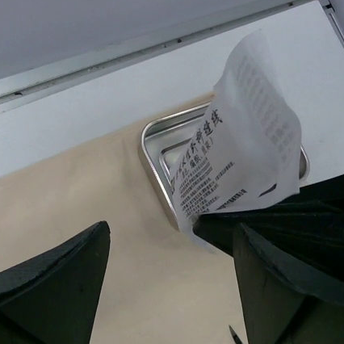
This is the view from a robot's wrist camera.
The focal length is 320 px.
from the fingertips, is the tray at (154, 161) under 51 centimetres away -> Yes
